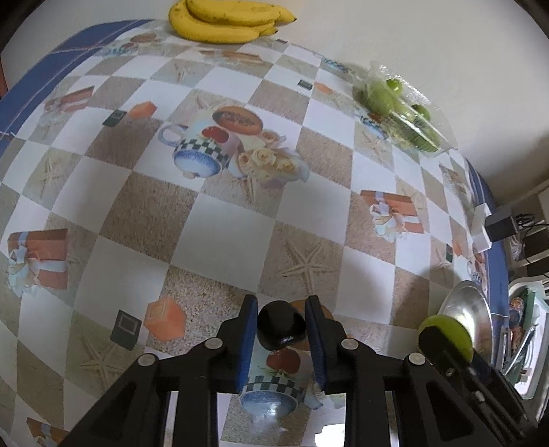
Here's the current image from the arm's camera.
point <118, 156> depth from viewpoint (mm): 164
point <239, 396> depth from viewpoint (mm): 125
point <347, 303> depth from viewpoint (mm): 178
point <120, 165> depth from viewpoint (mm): 162
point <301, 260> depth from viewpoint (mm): 180
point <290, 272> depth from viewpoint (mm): 174
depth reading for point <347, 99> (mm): 297
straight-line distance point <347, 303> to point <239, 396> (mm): 118
